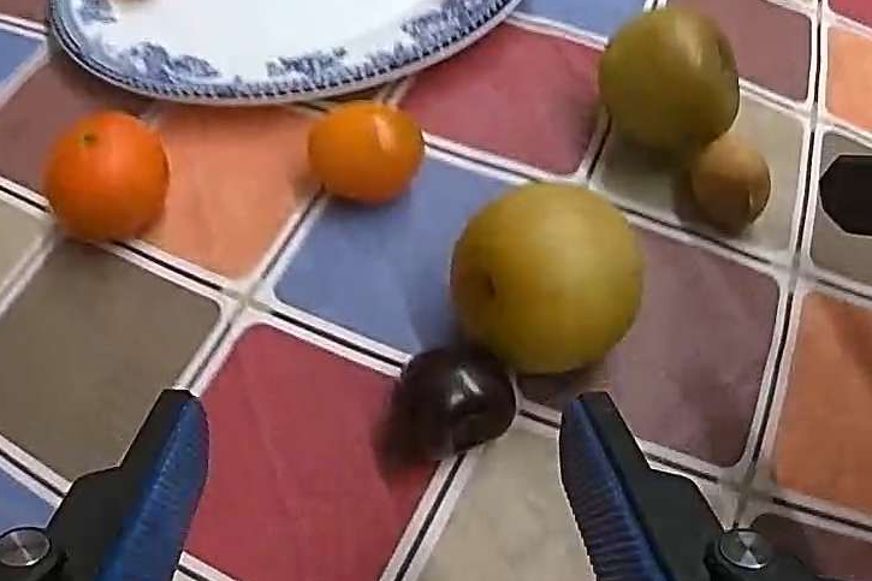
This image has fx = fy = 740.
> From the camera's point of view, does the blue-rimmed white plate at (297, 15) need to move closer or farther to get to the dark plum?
closer
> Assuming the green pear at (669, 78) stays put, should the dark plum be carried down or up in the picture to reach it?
up
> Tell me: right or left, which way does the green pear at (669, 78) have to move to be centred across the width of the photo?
left
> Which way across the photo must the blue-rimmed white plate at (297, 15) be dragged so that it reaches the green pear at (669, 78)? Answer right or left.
right
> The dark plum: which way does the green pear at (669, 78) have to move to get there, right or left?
left
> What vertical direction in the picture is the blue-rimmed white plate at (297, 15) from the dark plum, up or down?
up
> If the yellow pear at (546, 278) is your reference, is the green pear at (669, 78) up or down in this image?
up
